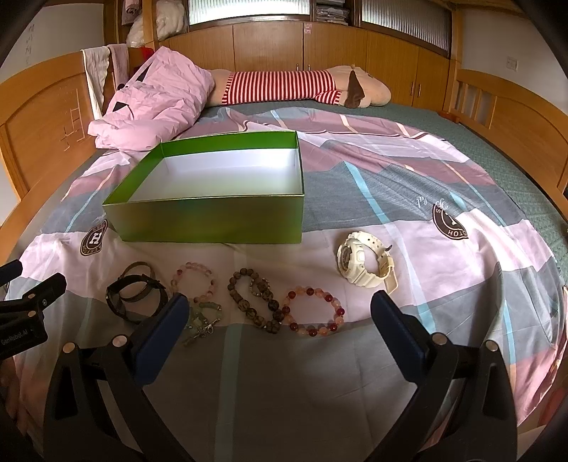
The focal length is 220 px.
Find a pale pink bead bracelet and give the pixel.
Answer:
[197,280]

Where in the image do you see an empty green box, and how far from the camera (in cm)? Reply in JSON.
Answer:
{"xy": [212, 220], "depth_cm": 24.5}

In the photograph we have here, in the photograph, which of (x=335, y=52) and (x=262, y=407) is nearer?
(x=262, y=407)

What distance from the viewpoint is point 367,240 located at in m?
0.255

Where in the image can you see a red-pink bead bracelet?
(314, 313)

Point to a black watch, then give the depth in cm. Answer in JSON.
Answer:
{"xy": [136, 296], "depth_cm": 21.2}

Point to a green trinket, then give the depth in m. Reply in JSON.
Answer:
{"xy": [202, 320], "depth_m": 0.198}

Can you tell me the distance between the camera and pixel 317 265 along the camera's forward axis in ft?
0.805

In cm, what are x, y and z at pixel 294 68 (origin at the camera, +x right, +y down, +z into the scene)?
(8.0, -91.7, 98.4)

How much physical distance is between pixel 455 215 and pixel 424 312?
0.203m

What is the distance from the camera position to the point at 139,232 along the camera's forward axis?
26.2cm

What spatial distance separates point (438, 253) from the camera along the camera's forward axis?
247 mm

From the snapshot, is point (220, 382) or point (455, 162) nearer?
point (220, 382)

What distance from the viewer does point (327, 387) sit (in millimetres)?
150

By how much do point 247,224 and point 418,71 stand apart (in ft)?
5.099

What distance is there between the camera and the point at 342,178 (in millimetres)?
378

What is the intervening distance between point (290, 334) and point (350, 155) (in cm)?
36.7

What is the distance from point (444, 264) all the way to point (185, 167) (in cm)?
48.7

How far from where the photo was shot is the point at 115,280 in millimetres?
226

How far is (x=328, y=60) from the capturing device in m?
0.942

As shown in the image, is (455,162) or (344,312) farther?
(455,162)

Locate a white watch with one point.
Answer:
(363, 265)

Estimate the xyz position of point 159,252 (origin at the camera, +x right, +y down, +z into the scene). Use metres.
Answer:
(-0.162, 0.028, 0.262)
